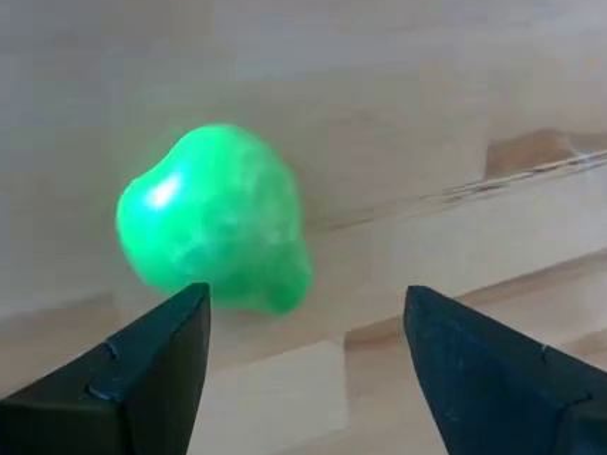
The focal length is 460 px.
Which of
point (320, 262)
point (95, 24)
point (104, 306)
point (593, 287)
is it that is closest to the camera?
point (95, 24)

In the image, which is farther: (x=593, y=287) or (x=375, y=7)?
(x=593, y=287)

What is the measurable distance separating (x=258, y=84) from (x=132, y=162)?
38 millimetres

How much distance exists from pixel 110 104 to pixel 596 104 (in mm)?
162

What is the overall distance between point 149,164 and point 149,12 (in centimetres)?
3.6

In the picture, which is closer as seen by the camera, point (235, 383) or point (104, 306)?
point (104, 306)

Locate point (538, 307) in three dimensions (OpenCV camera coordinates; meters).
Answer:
(0.096, 0.033, 0.198)

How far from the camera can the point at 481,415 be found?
7.7 centimetres

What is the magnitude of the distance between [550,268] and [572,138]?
0.172 ft

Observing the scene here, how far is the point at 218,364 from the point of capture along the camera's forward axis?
14.5 cm

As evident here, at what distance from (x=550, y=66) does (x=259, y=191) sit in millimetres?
110

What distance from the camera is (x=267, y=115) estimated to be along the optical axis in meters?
0.12

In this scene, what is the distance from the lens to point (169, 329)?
0.08 meters

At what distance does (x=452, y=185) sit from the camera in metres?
0.16

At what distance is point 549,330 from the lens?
0.680 ft

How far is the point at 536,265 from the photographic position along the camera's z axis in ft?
0.62

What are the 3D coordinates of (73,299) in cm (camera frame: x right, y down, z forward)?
(-6.2, 1.9, 11.9)

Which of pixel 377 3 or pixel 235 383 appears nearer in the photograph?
pixel 377 3

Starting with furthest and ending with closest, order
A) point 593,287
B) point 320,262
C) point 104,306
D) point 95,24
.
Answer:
point 593,287 > point 320,262 > point 104,306 > point 95,24

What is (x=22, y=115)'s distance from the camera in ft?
0.33

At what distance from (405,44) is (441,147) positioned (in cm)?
3.5

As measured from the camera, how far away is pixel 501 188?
16.6 cm

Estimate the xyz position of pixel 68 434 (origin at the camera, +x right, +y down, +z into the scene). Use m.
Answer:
(-0.023, 0.020, 0.043)
